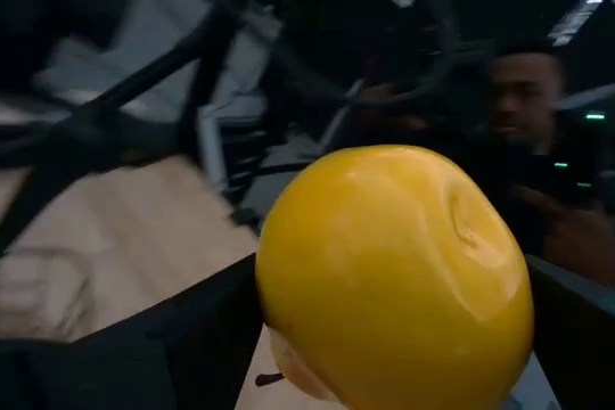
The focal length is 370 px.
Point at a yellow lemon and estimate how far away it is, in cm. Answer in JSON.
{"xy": [395, 286], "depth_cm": 7.6}
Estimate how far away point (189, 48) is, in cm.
54.5
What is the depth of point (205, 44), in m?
0.56
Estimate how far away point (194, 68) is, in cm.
59.3
